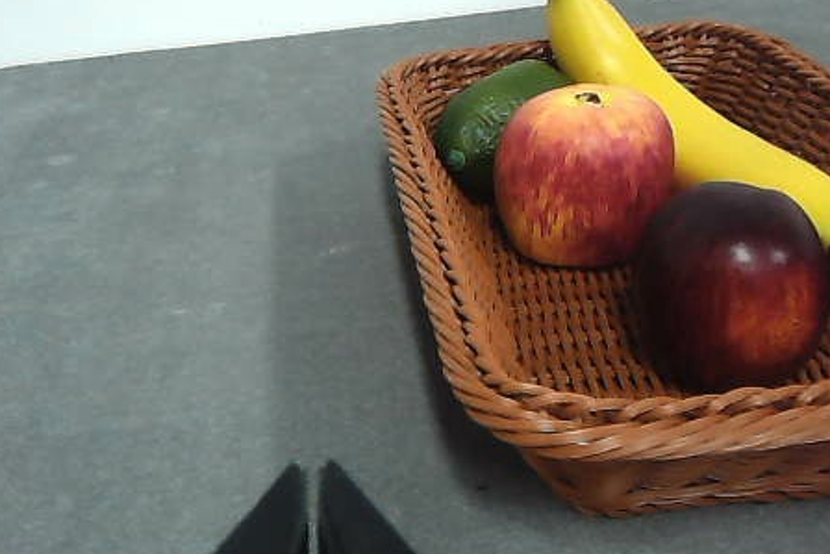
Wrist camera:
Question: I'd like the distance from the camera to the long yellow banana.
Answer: It's roughly 39.2cm from the lens.

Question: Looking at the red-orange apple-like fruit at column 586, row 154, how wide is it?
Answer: Maybe 6.7cm.

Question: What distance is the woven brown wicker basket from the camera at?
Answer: It's roughly 31.5cm from the lens.

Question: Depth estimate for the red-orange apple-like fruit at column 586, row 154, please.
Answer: About 31.4cm.

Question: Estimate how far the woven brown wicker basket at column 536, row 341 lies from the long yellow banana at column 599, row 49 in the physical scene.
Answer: Estimated: 15.9cm.

